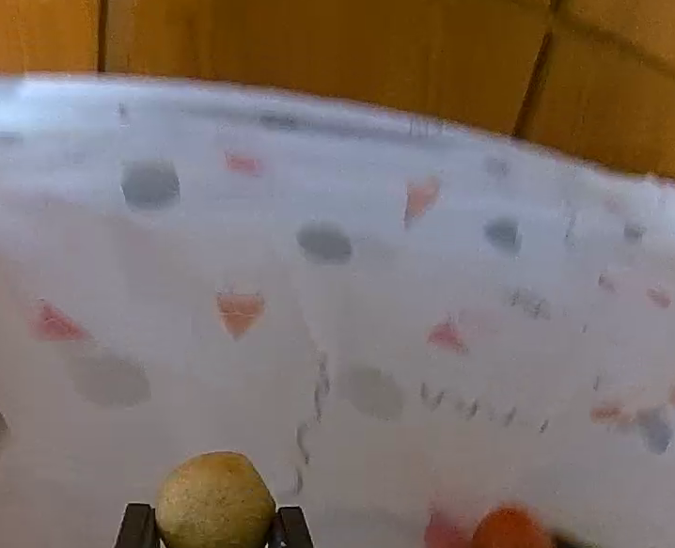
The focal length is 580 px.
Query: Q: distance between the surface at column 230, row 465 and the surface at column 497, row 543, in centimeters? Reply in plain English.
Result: The surface at column 230, row 465 and the surface at column 497, row 543 are 10.0 centimeters apart.
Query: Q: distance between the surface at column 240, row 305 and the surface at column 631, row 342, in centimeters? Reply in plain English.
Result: The surface at column 240, row 305 and the surface at column 631, row 342 are 25.0 centimeters apart.
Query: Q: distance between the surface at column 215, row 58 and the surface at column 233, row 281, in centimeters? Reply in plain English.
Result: The surface at column 215, row 58 and the surface at column 233, row 281 are 24.9 centimeters apart.
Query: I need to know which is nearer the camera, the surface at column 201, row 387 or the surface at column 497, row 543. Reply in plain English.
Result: Between the surface at column 201, row 387 and the surface at column 497, row 543, the one more in the foreground is the surface at column 497, row 543.
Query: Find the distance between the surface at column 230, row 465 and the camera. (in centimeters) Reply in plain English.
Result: The surface at column 230, row 465 is at a depth of 10.9 centimeters.
